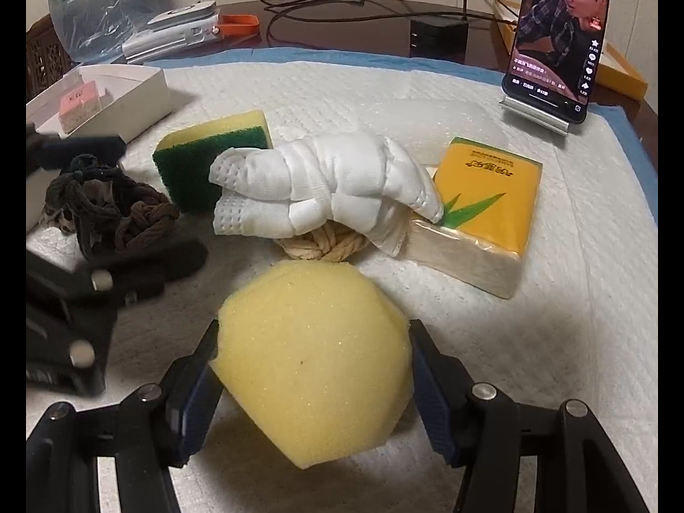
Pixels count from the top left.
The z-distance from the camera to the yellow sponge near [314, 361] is 0.093 m.
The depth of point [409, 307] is 0.136 m.
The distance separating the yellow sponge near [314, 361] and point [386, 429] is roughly 0.030 m.
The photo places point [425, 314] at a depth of 0.133 m.
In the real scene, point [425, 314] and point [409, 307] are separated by 0.007 m, point to point.
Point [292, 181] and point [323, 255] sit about 0.035 m from each other.
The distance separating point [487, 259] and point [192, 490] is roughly 0.142 m.
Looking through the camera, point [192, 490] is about 0.091 m away.
